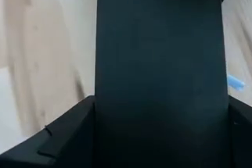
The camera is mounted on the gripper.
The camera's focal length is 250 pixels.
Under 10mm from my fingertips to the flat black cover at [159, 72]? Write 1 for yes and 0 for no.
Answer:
0
